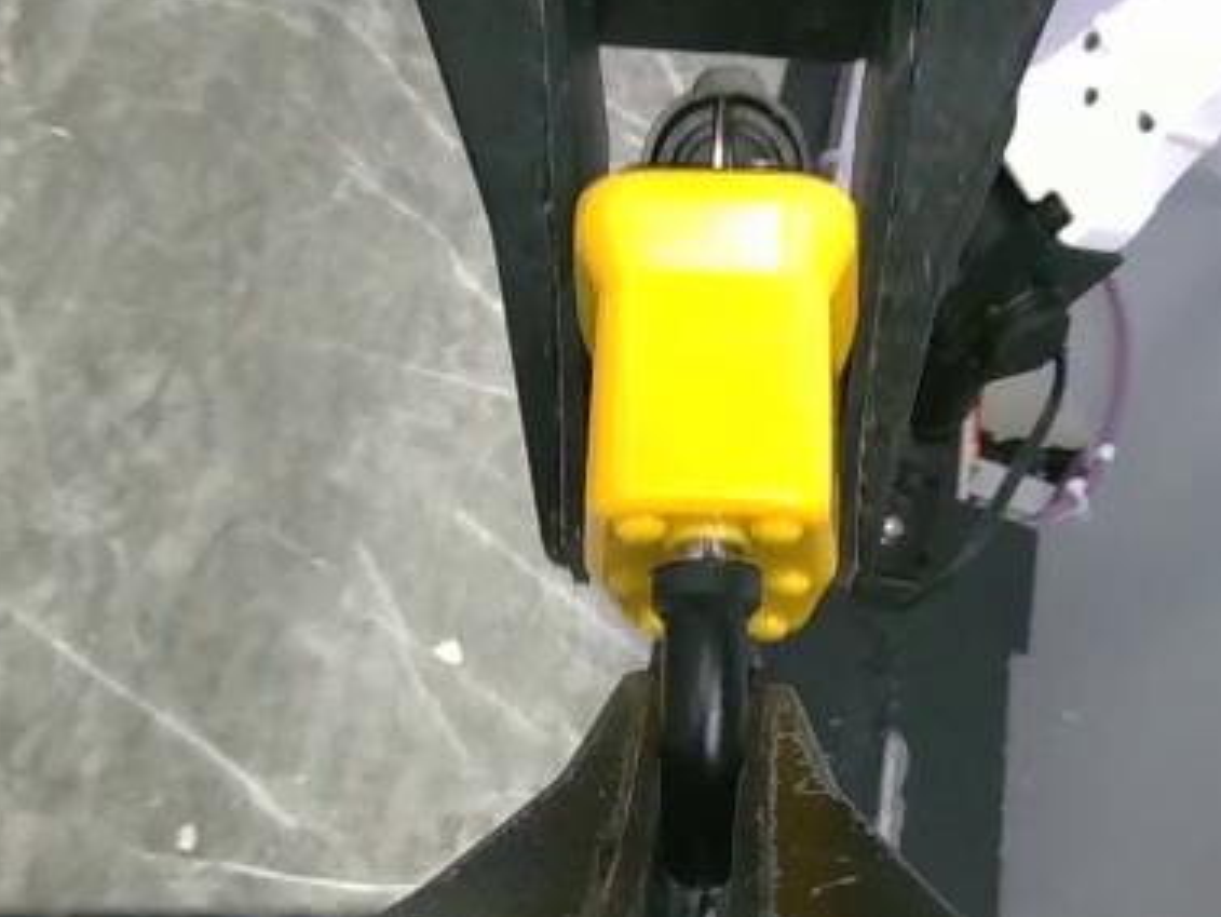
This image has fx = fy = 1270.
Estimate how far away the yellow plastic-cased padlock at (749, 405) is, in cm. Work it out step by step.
Real span ≈ 2.2 cm
Edges: (594, 405), (833, 405)
Span in pixels = 833 − 594 = 239 px
Distance from the camera = focal length × real span / span in pixels = 1270 × 2.2 / 239 = 11.7 cm
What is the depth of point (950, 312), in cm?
48.7
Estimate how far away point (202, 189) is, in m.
0.509
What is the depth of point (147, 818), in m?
0.401
